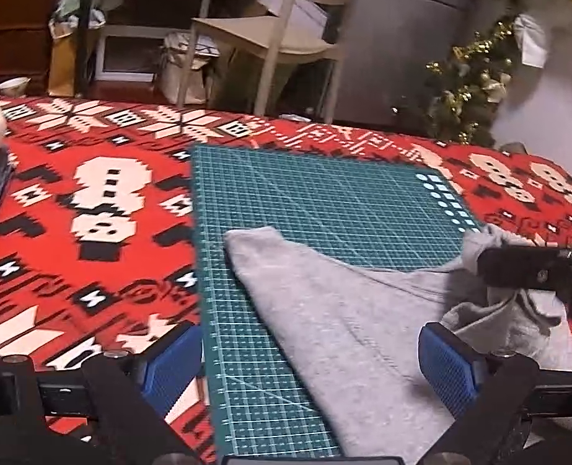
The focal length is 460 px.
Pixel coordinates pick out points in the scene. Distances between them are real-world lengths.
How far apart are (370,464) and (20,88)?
5.864 ft

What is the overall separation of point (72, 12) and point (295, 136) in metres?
1.364

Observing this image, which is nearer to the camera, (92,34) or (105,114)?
(105,114)

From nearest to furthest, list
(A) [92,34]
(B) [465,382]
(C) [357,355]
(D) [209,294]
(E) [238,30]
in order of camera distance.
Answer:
(B) [465,382], (C) [357,355], (D) [209,294], (E) [238,30], (A) [92,34]

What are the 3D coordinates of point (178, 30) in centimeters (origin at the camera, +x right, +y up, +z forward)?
(-45.2, 82.7, 174.4)

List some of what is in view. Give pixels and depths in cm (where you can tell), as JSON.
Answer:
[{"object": "beige chair", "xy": [287, 31]}, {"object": "green cutting mat", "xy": [315, 194], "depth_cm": 43.8}, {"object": "grey sleeveless garment", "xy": [352, 324], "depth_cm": 28.5}, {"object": "red Christmas-pattern cloth", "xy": [98, 163], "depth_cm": 39.8}]

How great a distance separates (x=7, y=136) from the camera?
40.0 centimetres

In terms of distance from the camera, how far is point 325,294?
30.1cm

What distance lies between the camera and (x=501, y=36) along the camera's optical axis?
1.438 metres

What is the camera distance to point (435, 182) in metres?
0.520

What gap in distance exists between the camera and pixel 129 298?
285 millimetres

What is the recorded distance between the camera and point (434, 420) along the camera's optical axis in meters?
0.244

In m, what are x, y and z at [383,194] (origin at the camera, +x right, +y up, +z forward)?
(0.100, 0.039, 0.468)

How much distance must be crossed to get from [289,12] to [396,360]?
3.138ft

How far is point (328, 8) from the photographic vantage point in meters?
1.608

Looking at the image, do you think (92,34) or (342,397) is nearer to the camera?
(342,397)

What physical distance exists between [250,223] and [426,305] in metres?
0.154

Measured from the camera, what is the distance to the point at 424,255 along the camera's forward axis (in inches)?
15.60
